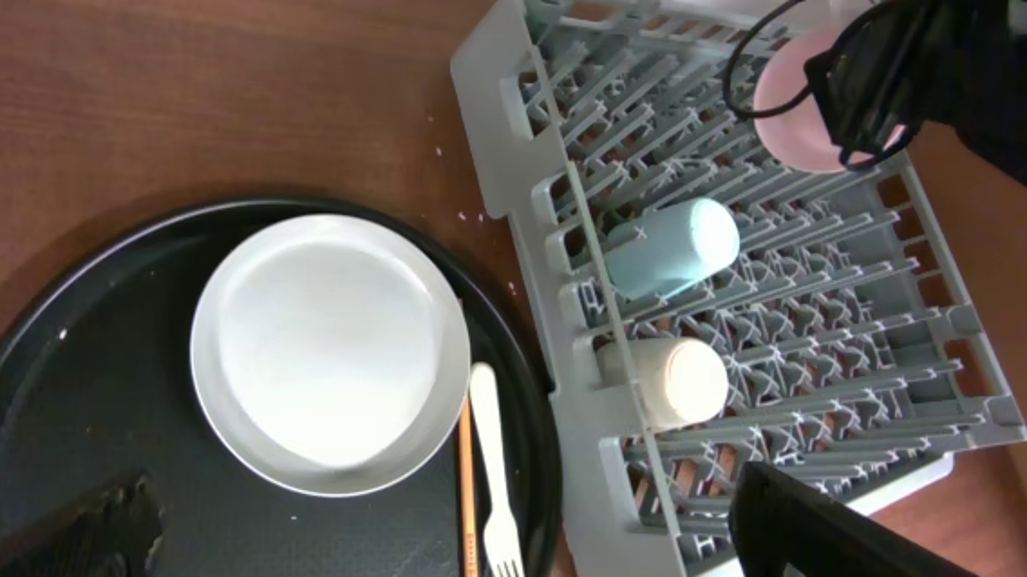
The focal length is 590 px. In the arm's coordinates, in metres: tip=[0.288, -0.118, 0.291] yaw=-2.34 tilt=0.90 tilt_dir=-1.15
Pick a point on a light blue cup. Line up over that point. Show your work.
Light blue cup: at (677, 243)
Going straight down, the gripper lands at: (237, 502)
Error right in the picture ≈ 0.284 m
Error up in the picture ≈ 0.188 m
Picture right, in the arm's axes = (cos(yaw), sin(yaw)) = (cos(-2.34), sin(-2.34)) = (-0.696, -0.718)
Picture up, in the arm's axes = (-sin(yaw), cos(yaw)) = (0.718, -0.696)
Move = error right × picture right + error up × picture up = 0.284 × (-0.696, -0.718) + 0.188 × (0.718, -0.696) = (-0.063, -0.335) m
New position = tip + move = (0.288, -0.118) + (-0.063, -0.335) = (0.225, -0.453) m
Length of the move = √((-0.063)² + (-0.335)²) = 0.341 m
Already lined up (within 0.02 m)? 0.341 ≥ 0.02, so no
